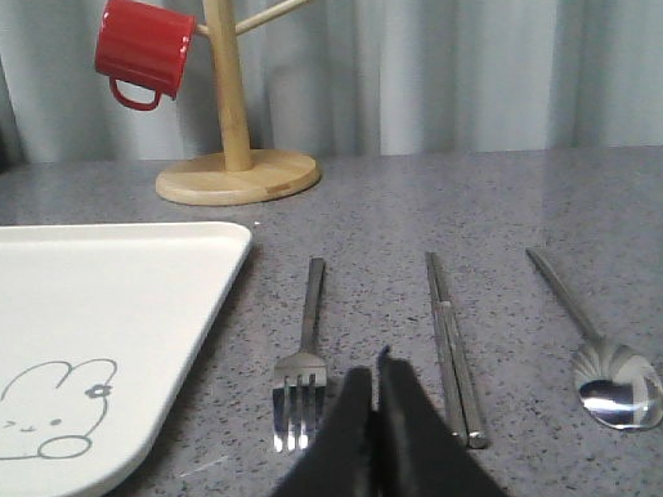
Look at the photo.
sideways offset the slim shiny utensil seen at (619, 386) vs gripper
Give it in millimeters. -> Right: 103 millimeters
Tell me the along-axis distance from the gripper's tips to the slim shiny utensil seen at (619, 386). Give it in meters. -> 0.135 meters
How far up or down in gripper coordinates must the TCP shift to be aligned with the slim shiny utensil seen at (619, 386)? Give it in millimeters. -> Down: 84 millimeters
